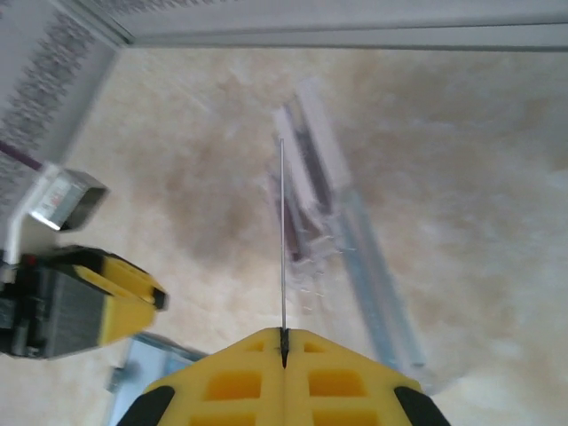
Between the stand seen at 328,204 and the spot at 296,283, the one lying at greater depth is the spot at 296,283.
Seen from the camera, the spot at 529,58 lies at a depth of 0.264 meters.
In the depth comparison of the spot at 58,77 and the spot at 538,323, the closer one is the spot at 538,323.
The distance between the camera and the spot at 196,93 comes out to 0.490 meters.
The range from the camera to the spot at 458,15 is 0.296 meters.
